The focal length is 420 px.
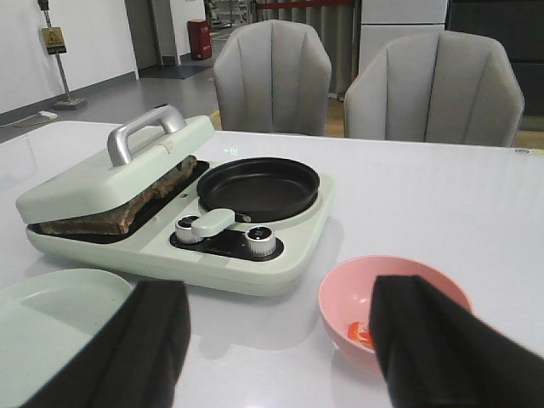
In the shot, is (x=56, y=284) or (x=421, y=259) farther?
(x=421, y=259)

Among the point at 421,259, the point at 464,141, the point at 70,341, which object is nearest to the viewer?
the point at 70,341

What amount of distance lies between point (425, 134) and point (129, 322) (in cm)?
132.2

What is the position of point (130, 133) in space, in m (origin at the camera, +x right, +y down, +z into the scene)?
(-0.159, -0.070, 0.481)

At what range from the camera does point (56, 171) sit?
0.824m

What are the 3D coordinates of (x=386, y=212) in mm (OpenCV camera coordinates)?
(174, 27, 626)

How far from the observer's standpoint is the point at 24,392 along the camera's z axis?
368 millimetres

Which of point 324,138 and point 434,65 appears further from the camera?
point 434,65

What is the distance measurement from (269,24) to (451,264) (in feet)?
4.940

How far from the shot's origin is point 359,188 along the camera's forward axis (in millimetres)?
702

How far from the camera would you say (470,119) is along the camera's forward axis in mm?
1188

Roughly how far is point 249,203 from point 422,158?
0.410 m

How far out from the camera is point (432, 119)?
1.265m

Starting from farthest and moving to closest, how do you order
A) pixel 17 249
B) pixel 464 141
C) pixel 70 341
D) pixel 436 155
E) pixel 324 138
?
pixel 464 141 > pixel 324 138 > pixel 436 155 > pixel 17 249 > pixel 70 341

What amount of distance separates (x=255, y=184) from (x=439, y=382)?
534mm

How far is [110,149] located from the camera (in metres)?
0.472

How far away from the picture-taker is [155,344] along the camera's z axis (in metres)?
0.079

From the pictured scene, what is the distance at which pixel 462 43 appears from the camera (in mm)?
1205

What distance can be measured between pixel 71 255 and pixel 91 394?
1.574ft

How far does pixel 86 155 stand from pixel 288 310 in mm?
644

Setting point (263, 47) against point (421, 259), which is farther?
point (263, 47)

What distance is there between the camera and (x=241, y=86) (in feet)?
5.787

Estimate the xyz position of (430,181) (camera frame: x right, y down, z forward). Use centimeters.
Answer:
(27.3, -2.2, 71.2)
